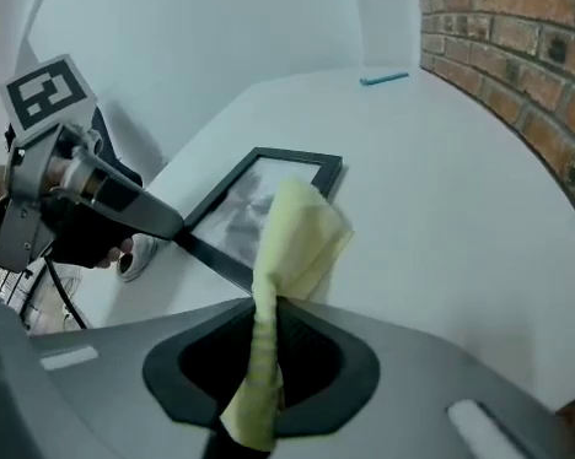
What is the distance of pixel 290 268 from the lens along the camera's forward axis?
12.1 centimetres

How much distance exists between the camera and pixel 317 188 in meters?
0.160

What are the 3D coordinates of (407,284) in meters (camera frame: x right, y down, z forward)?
(0.078, 0.037, 0.111)

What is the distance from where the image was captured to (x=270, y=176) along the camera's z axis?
186mm

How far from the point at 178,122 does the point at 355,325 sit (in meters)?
1.310

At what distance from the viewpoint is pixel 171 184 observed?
0.237 meters

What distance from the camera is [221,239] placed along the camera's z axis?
0.494ft

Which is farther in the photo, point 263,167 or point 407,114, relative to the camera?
point 407,114

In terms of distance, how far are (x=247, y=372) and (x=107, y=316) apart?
0.542 feet

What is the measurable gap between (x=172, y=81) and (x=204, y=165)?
0.979m

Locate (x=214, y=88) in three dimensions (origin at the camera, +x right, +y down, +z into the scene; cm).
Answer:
(-35.9, -70.8, 73.0)

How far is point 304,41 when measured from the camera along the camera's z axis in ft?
1.547

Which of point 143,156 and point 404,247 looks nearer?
point 404,247

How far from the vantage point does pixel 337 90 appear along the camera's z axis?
34.0 cm

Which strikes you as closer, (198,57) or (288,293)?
(288,293)

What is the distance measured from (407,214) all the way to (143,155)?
1766 millimetres

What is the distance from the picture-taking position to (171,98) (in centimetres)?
79.3

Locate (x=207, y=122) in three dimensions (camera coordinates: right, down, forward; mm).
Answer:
(-461, -622, 901)

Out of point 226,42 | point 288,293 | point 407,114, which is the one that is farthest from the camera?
point 226,42

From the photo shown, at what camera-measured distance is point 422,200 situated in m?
0.143

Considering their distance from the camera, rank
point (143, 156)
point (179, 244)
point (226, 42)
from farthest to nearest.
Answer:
point (143, 156)
point (226, 42)
point (179, 244)

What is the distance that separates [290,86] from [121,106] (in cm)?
133.7

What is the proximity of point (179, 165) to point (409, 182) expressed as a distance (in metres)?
0.324
